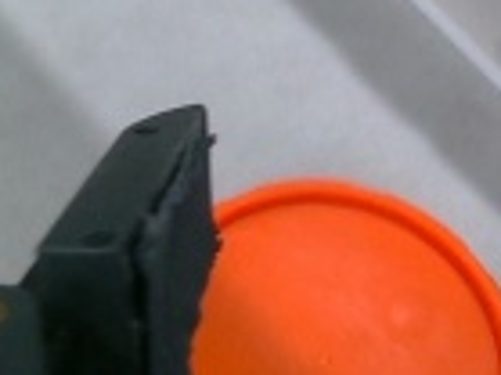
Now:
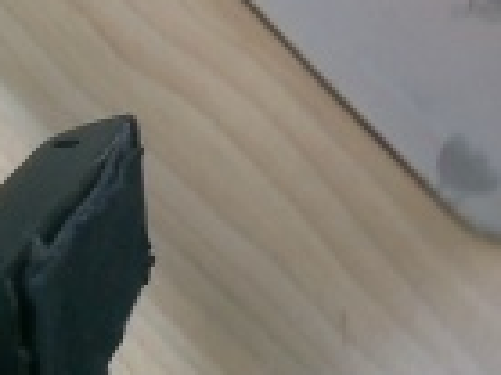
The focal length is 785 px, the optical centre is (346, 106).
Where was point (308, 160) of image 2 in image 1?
out of view
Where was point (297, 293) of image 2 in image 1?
out of view
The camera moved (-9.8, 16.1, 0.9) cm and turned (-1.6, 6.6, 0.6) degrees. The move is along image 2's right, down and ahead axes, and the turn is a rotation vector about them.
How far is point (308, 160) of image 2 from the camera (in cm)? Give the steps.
In image 1: out of view, so can't triangulate
Estimated depth ~ 22.6 cm
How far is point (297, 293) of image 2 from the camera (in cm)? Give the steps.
In image 1: out of view, so can't triangulate
Estimated depth ~ 20.5 cm
